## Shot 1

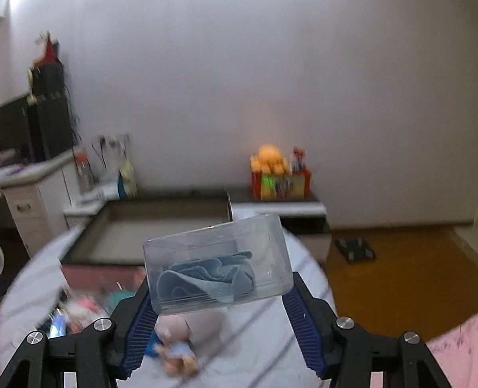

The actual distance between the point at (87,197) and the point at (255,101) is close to 1.13 meters.
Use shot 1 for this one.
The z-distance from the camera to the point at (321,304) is 0.08 meters.
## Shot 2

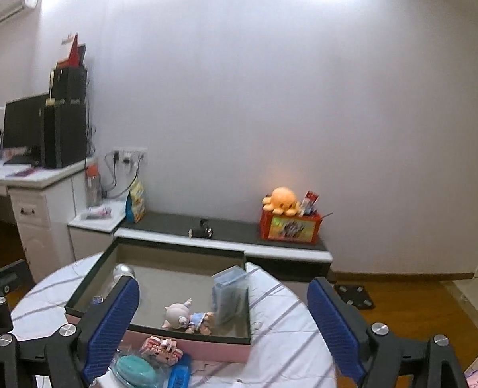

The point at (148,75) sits 1.24 meters from the camera.
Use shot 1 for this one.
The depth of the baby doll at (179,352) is 0.22 meters.
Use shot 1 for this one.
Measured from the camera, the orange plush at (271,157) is 1.30 meters away.
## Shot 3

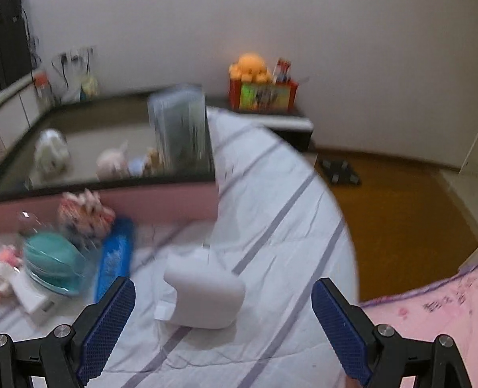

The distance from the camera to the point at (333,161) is 1.62 meters.
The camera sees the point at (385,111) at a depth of 1.49 meters.
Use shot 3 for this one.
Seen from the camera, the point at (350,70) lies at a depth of 1.28 meters.
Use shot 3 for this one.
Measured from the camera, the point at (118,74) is 1.11 meters away.
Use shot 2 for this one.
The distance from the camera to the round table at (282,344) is 0.33 meters.
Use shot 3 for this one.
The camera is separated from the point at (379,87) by 1.36 meters.
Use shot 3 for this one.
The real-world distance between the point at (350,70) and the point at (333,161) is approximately 0.64 meters.
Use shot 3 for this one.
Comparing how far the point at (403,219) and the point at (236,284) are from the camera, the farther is the point at (403,219).
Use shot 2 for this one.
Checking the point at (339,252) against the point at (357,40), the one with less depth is the point at (357,40).
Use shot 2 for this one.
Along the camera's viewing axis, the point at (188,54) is 1.22 meters out.
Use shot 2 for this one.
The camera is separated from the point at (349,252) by 1.60 meters.
